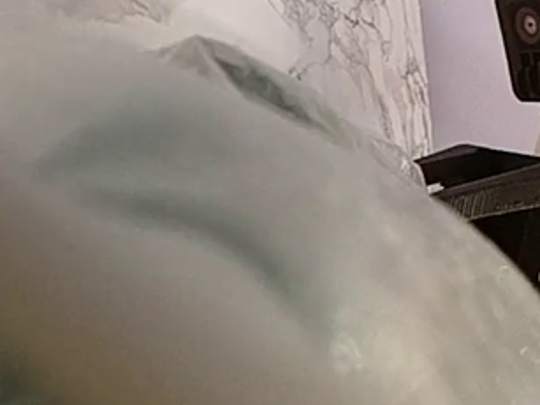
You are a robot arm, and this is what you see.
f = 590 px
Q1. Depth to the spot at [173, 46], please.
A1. About 6.3 inches.

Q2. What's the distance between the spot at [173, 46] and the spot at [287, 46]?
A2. About 3.5 inches.

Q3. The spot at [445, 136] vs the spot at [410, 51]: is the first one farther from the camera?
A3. Yes.

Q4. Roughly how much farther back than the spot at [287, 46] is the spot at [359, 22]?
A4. About 4.3 inches.

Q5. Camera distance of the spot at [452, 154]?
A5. About 9.5 inches.

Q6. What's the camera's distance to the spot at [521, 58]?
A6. About 9.0 inches.

